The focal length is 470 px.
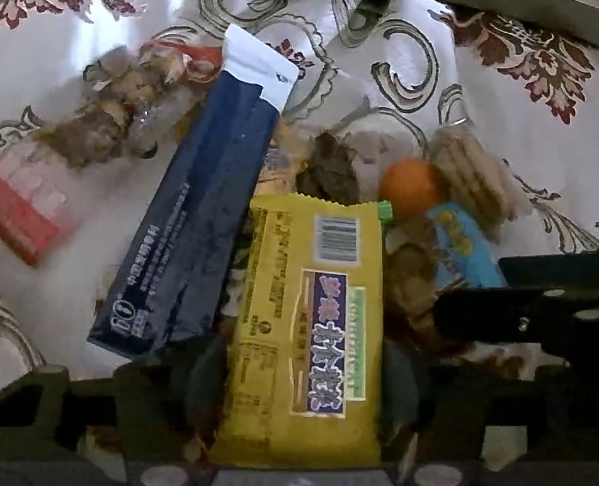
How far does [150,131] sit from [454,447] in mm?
166

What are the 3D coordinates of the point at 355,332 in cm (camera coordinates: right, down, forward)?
(1.8, 2.8, 14.7)

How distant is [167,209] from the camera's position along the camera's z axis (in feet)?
0.533

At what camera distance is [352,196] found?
7.84 inches

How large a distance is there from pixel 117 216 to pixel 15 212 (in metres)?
0.043

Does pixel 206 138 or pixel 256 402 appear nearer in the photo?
pixel 256 402

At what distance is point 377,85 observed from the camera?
23.4 cm

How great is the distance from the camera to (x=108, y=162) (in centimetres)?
17.2

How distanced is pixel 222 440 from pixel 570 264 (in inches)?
5.85

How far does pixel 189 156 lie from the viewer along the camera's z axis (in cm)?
17.4

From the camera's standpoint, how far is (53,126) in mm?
176

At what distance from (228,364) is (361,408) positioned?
4.2 cm

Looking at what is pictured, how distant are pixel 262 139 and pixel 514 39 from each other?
20.4 cm

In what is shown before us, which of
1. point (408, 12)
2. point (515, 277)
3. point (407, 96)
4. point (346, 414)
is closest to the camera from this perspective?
point (346, 414)

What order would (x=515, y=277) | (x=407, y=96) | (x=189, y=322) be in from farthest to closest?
1. (x=407, y=96)
2. (x=515, y=277)
3. (x=189, y=322)

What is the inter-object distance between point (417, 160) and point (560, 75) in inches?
6.01

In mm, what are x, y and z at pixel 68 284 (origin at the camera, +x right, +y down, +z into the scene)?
(-81, 15, 149)

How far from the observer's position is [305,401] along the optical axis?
132 mm

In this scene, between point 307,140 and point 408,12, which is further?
point 408,12

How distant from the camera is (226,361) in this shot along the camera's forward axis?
13.6 centimetres

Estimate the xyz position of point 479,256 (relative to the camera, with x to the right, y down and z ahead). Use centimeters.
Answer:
(7.5, 0.6, 18.4)

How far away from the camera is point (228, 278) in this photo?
16.9cm

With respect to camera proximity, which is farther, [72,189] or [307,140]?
[307,140]
